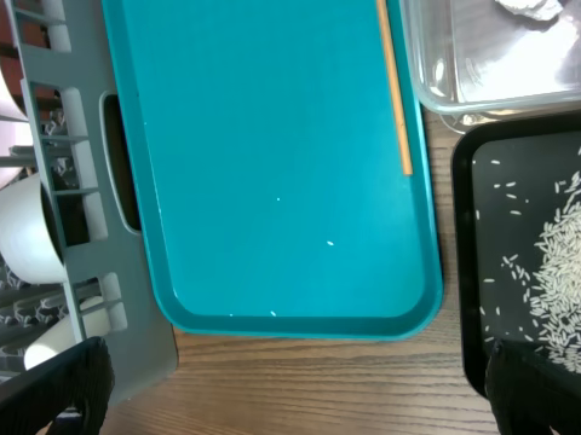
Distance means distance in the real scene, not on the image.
Q1. Now find how far point x=402, y=359 is from point x=367, y=253. Round it.
A1. roughly 9 centimeters

Q2. Report the point-to-point distance between point x=562, y=100 and point x=167, y=91. Round it.
A2. About 34 centimeters, straight-line.

Q3. How far off is point x=407, y=245 from whoever took this picture? Round it.
A3. Roughly 31 centimeters from the viewpoint.

Q4. What distance separates point x=345, y=29 from the camera? Round it.
A4. I'd estimate 31 centimeters.

Q5. From this vantage point, how far off is point x=141, y=91? Round it.
A5. Approximately 42 centimeters.

Q6. closer one? point x=402, y=359 / point x=167, y=91
A6. The closer one is point x=402, y=359.

Q7. Which one is deeper in the image, point x=367, y=253 or point x=562, y=100?
A7. It's point x=367, y=253.

